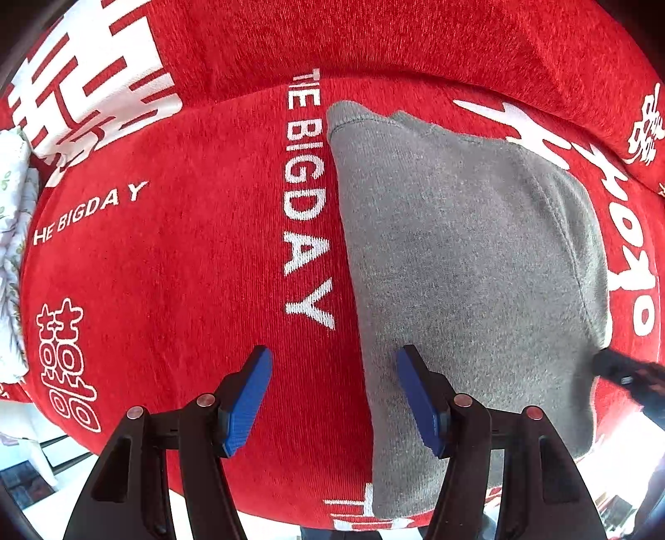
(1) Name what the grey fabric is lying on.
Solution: A red textile with white lettering
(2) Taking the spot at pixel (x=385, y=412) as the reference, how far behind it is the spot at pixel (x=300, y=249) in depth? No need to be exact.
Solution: roughly 0.06 metres
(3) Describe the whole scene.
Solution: A folded grey piece of fabric lies on a bright red textile decorated with white lettering and Chinese-style characters. Black gripper fingers with blue pads reach in from the bottom of the view. Patterned pale fabric is partly visible at the left edge.
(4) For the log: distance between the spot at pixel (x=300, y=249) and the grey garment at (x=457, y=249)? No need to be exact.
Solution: roughly 0.11 metres
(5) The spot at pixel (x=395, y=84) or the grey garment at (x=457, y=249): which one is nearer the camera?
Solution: the grey garment at (x=457, y=249)
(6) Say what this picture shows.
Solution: A wide-angle view from a gripper shows grey fabric lying on a red textile with white writing.
